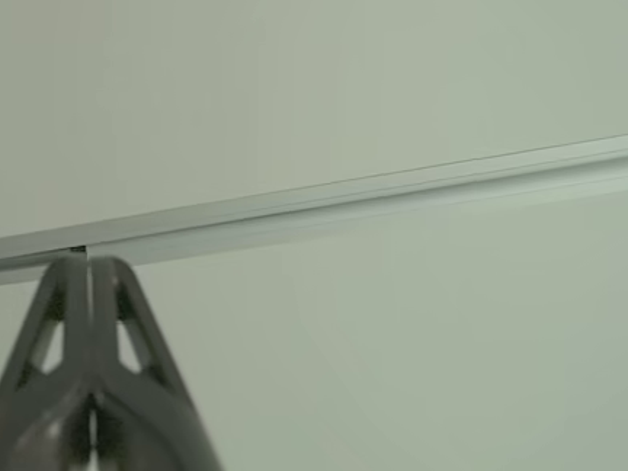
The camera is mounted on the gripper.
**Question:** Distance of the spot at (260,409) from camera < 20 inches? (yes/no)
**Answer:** no

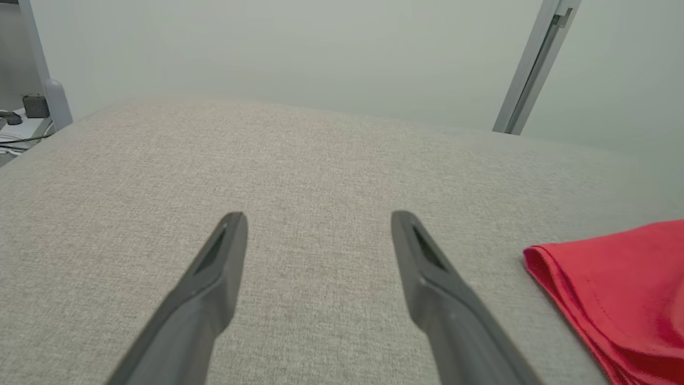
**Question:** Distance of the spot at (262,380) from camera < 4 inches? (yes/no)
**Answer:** no

